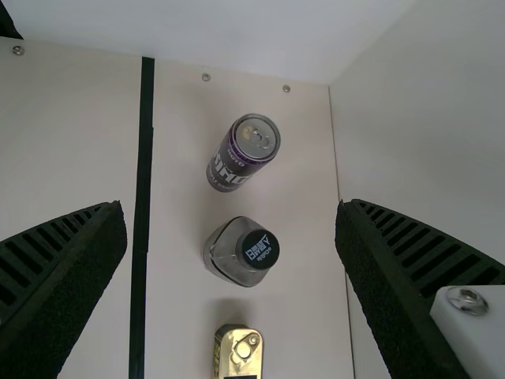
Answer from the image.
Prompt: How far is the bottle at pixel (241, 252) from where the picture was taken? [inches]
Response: Approximately 11.3 inches.

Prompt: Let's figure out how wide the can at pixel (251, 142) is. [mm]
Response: Approximately 53 millimetres.

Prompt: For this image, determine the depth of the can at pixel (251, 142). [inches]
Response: Approximately 12.9 inches.

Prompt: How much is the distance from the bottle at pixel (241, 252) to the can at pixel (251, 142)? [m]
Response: Approximately 0.115 metres.

